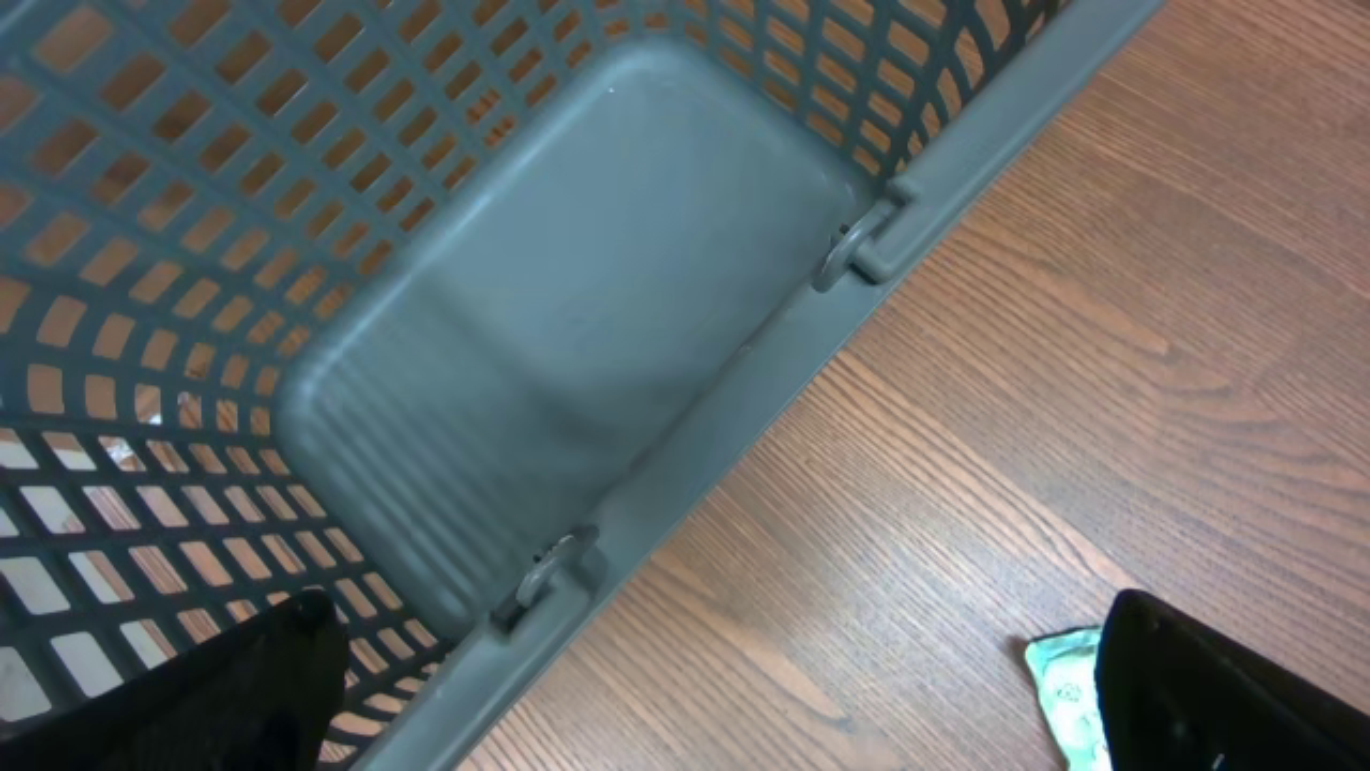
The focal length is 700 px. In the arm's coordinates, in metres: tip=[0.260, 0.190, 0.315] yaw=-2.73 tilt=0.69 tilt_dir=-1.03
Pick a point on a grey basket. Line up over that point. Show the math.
Grey basket: at (450, 255)
Where the gripper would land: (744, 572)
Offset right in the picture ≈ -0.188 m
Offset up in the picture ≈ 0.195 m
Picture right, in the arm's axes = (cos(yaw), sin(yaw)) = (cos(-2.73), sin(-2.73)) = (-0.916, -0.400)
Picture up, in the arm's axes = (-sin(yaw), cos(yaw)) = (0.400, -0.916)
Move = offset right × picture right + offset up × picture up = -0.188 × (-0.916, -0.400) + 0.195 × (0.400, -0.916) = (0.250, -0.103) m
Goal = tip + move = (0.260, 0.190) + (0.250, -0.103) = (0.510, 0.087) m
Distance to move = √(0.250² + (-0.103)²) = 0.270 m
Lined up before moving (within 0.02 m)? 0.270 ≥ 0.02, so no
